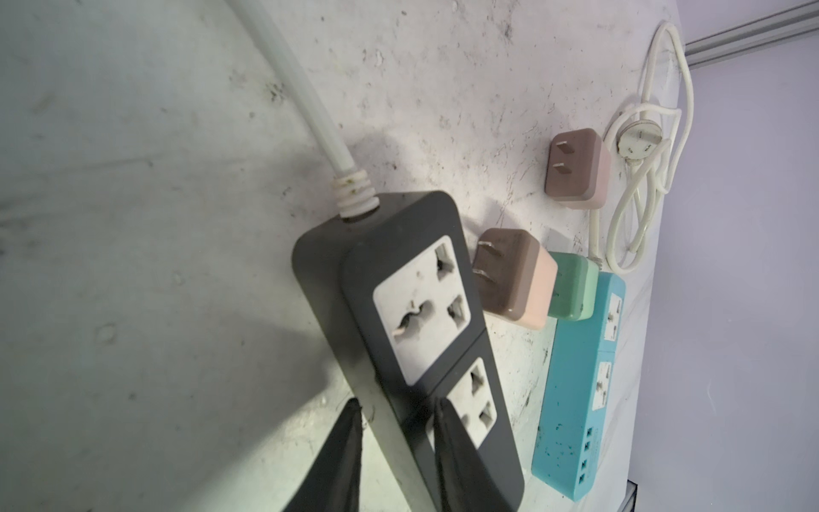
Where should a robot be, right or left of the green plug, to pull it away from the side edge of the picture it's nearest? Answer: left
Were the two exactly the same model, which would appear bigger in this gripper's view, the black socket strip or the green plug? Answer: the black socket strip
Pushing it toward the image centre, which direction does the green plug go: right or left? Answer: left
